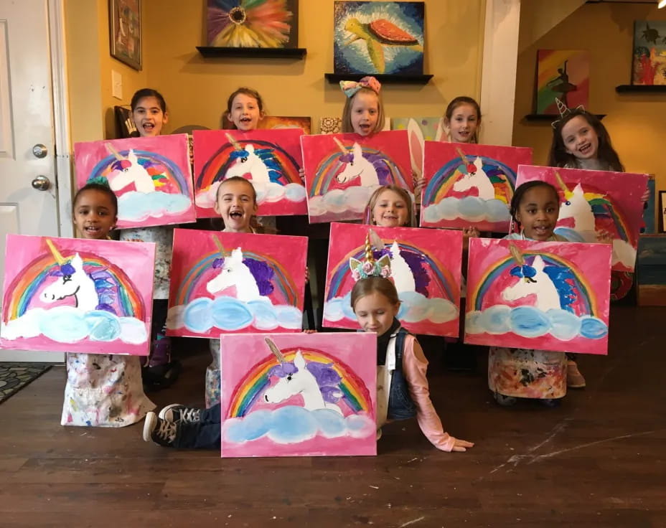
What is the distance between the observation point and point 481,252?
1.86 metres

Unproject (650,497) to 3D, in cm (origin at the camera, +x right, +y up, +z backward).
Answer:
(85, -63, -139)

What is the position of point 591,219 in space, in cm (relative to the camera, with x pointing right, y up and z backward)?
(105, 18, -211)

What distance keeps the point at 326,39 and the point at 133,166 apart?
5.01ft

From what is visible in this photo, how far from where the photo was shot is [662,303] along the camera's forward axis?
13.5ft

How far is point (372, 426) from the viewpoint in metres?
1.56

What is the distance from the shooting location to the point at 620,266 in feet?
6.98

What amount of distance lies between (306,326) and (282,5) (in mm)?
1878

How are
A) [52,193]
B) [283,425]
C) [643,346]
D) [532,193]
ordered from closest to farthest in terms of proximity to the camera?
[283,425] → [532,193] → [52,193] → [643,346]

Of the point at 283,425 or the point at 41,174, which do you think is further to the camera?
the point at 41,174

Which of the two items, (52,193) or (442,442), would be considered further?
(52,193)

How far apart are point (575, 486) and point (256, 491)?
88cm

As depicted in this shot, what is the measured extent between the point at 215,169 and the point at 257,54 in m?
1.17

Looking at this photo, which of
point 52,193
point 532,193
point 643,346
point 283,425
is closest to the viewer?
point 283,425

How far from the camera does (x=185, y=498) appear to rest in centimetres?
137

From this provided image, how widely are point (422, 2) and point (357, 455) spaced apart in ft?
8.60

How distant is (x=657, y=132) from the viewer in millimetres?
4328

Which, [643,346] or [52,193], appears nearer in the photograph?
[52,193]

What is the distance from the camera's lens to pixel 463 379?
2285mm

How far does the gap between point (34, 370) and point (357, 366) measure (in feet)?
5.27

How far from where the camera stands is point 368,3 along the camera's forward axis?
305 centimetres

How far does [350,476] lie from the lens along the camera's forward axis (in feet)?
4.80

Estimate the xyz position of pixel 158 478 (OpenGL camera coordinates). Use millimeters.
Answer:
(-490, -603, -1455)
